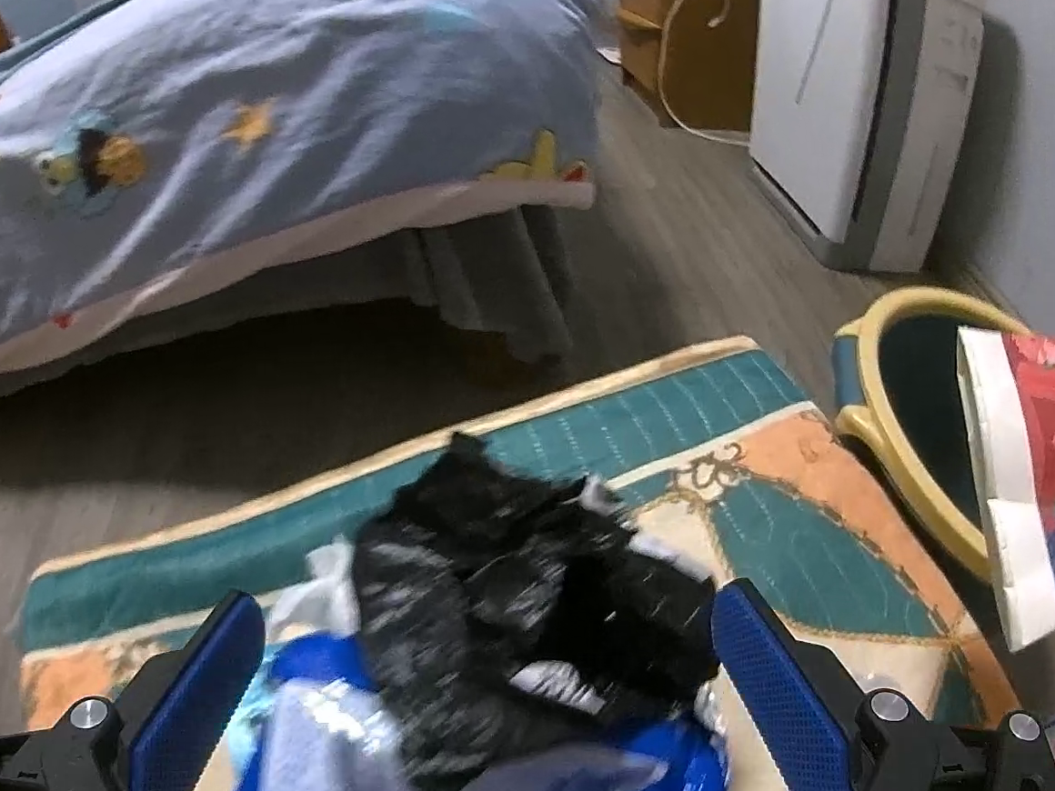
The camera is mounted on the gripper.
further back: the white appliance at x=877, y=112 or the black plastic bag at x=517, y=629 - the white appliance
true width of the black plastic bag at x=517, y=629 - 7.9 cm
3D dist the black plastic bag at x=517, y=629 to the white appliance at x=877, y=112 - 85.9 cm
